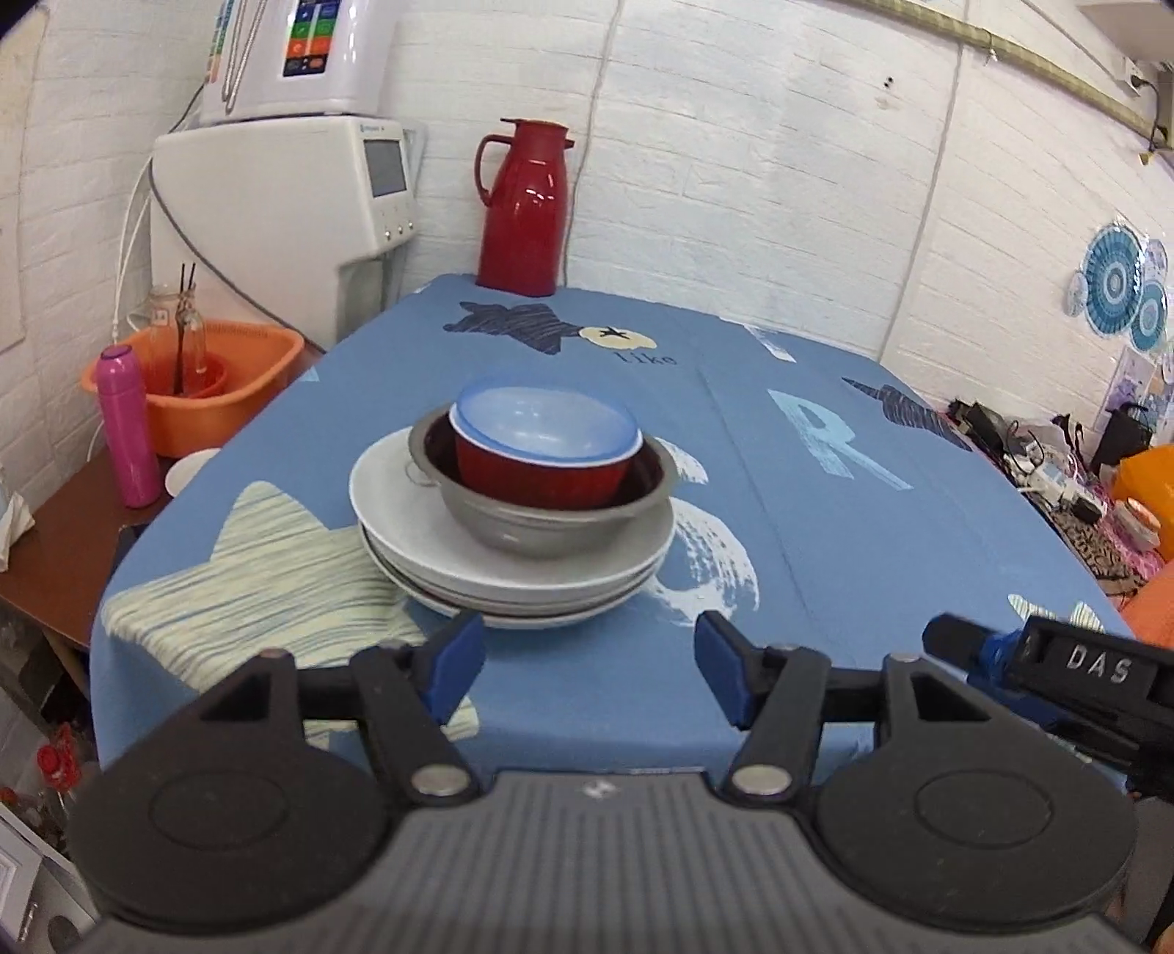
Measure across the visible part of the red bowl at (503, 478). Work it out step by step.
True span ≈ 8.6 cm
Edges: (457, 464), (618, 487)
Span in pixels = √((618 − 457)² + (487 − 464)²) = 163 px
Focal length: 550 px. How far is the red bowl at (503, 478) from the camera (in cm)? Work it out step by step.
Depth = focal length × true span / span in pixels = 550 × 8.6 / 163 = 29.0 cm
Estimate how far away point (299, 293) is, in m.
0.706
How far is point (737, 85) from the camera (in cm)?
75.0
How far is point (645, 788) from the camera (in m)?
0.058
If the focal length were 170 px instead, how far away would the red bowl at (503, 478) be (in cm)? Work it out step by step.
Depth = focal length × true span / span in pixels = 170 × 8.6 / 163 = 9.0 cm
